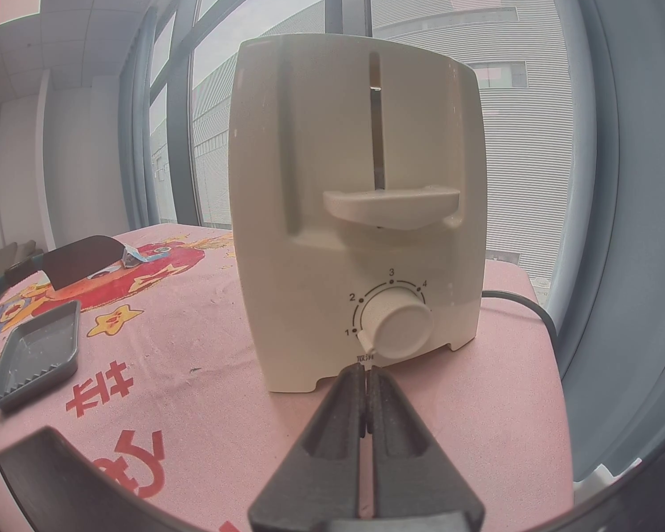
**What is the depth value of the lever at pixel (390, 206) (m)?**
0.07 meters

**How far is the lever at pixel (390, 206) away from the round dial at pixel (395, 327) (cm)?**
5 centimeters

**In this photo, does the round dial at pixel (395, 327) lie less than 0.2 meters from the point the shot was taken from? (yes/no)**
yes

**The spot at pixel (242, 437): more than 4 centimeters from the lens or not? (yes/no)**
yes

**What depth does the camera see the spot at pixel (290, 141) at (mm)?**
74 millimeters

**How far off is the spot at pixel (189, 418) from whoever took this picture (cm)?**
10 centimeters

